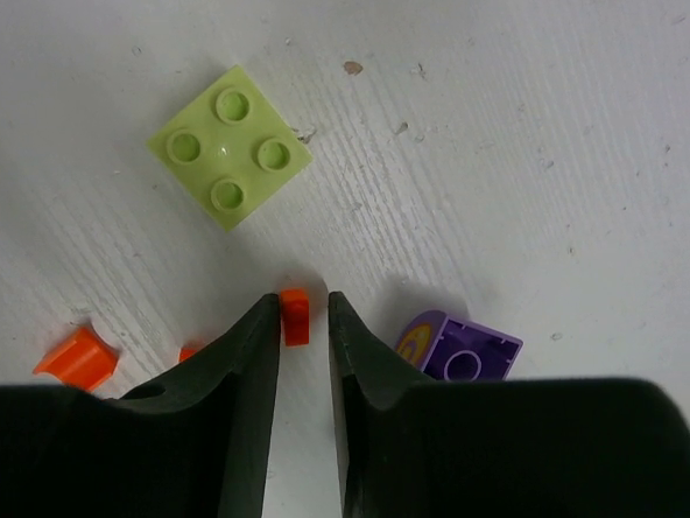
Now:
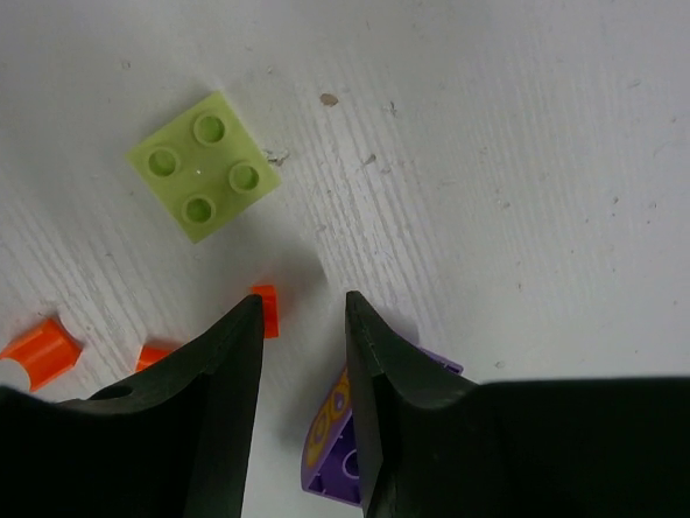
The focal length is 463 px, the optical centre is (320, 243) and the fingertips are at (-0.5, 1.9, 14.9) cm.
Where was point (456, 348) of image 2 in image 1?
[508, 322]
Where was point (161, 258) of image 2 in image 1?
[191, 253]
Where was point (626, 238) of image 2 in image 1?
[682, 189]
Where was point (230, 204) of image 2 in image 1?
[261, 186]
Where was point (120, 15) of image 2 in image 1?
out of view
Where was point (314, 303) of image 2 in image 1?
[355, 287]
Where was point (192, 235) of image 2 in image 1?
[224, 223]
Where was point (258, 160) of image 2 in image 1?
[286, 135]
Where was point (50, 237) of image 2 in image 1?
[75, 242]
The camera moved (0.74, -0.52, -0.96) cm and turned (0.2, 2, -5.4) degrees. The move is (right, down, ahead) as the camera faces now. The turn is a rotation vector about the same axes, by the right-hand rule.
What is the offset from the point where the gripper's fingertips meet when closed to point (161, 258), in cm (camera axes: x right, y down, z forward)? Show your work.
Match in image 1: (191, 253)
Lens distortion: small
Corrected for the turn = (191, 253) rotated by (-0.2, -2, 5.4) degrees = (173, 242)
Shift in y = 242 - 258 = -16 px
Pixels from centre = 242 - 243 = -1 px
Depth = (focal length × move down - pixels from centre × move ahead) / shift = (463 × (-0.52) - (-1) × (-0.96)) / (-16) = (-240.76 - 0.96) / (-16) = -241.72 / (-16) = 15.1 cm
Right of the camera = (x - centre x) × depth / focal length = (161 - 320) × 15.1 / 463 = -5.2 cm
Down from the camera = (y - centre y) × depth / focal length = (258 - 243) × 15.1 / 463 = 0.5 cm
From the fingertips = (right, down, depth) - fingertips = (-5.2, 0.5, 15.1) - (-0.5, 1.9, 14.9) = (-4.7, -1.4, 0.2) cm
Would closing now pinch that exact spot? maybe
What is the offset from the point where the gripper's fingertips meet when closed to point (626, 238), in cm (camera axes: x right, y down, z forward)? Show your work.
Match in image 1: (682, 189)
Lens distortion: small
Corrected for the turn = (682, 189) rotated by (-0.2, -2, 5.4) degrees = (660, 225)
Shift in x = 660 - 626 = 34 px
Pixels from centre = 660 - 320 = 340 px
Depth = (focal length × move right - pixels from centre × move ahead) / shift = (463 × 0.74 - 340 × (-0.96)) / 34 = (342.62 - (-326.4)) / 34 = 669.02 / 34 = 19.7 cm
Right of the camera ≈ 13.2 cm
Down from the camera ≈ -0.2 cm
From the fingertips = (right, down, depth) - fingertips = (13.2, -0.2, 19.7) - (-0.5, 1.9, 14.9) = (13.7, -2.1, 4.8) cm
Would closing now pinch that exact spot? no
